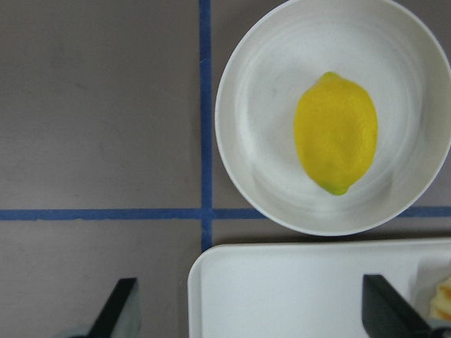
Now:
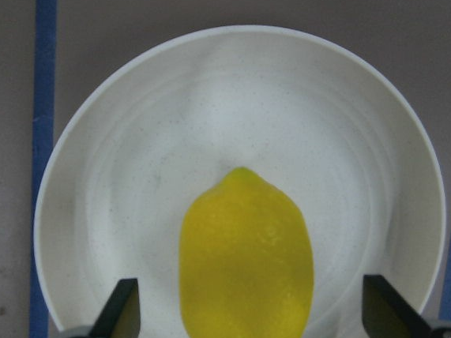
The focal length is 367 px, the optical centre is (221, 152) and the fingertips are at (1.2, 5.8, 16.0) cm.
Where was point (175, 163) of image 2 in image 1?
[284, 80]
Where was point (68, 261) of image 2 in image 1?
[228, 141]
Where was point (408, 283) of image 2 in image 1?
[437, 143]
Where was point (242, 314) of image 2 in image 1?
[340, 142]
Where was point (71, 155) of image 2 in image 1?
[230, 77]
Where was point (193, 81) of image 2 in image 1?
[292, 28]
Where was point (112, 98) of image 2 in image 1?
[251, 41]
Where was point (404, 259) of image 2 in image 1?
[432, 130]
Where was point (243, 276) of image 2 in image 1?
[338, 123]
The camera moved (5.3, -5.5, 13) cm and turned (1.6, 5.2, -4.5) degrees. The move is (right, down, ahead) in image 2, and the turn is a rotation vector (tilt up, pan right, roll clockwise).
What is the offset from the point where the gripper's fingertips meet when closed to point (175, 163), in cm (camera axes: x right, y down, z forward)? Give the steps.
Match in image 1: (284, 80)
Lens distortion: small
Without the rotation = (284, 80) rotated by (-1.6, -5.2, 4.5) degrees = (255, 95)
Shift in x = 255 - 175 = 80 px
Pixels from centre = 255 - 221 = 34 px
Depth = (focal length * move right - pixels from centre * move ahead) / shift = (367 * 5.3 - 34 * 13) / 80 = (1945.1 - 442) / 80 = 1503.1 / 80 = 18.8 cm
Right of the camera = (x - centre x) * depth / focal length = (175 - 221) * 18.8 / 367 = -2.4 cm
Down from the camera = (y - centre y) * depth / focal length = (163 - 152) * 18.8 / 367 = 0.6 cm
Offset = (right, down, depth) - fingertips = (-2.4, 0.6, 18.8) - (1.2, 5.8, 16.0) = (-3.6, -5.2, 2.8) cm
Between the fingers? no
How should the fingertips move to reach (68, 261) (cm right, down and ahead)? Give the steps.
Match in image 1: (228, 141)
Lens distortion: small
Without the rotation = (228, 141) rotated by (-1.6, -5.2, 4.5) degrees = (195, 151)
Shift in x = 195 - 68 = 127 px
Pixels from centre = 195 - 221 = -26 px
Depth = (focal length * move right - pixels from centre * move ahead) / shift = (367 * 5.3 - (-26) * 13) / 127 = (1945.1 - (-338)) / 127 = 2283.1 / 127 = 18.0 cm
Right of the camera = (x - centre x) * depth / focal length = (68 - 221) * 18.0 / 367 = -7.5 cm
Down from the camera = (y - centre y) * depth / focal length = (261 - 152) * 18.0 / 367 = 5.3 cm
Offset = (right, down, depth) - fingertips = (-7.5, 5.3, 18.0) - (1.2, 5.8, 16.0) = (-8.7, -0.5, 2.0) cm
Between the fingers? no
